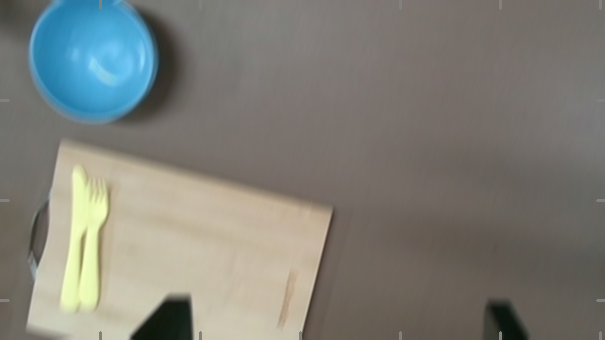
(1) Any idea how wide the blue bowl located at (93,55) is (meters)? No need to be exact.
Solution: about 0.13 metres
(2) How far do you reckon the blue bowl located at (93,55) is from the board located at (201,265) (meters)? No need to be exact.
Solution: about 0.27 metres
